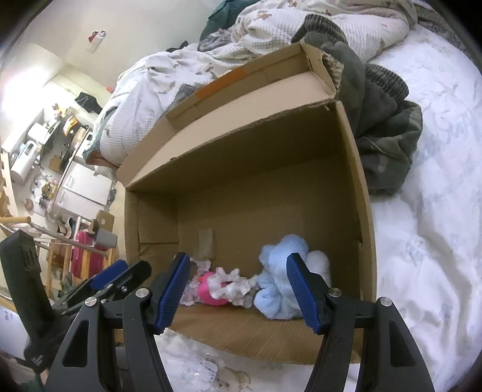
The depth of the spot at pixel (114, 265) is 0.187m.
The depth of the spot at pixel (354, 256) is 0.164m.
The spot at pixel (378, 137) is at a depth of 0.143m.
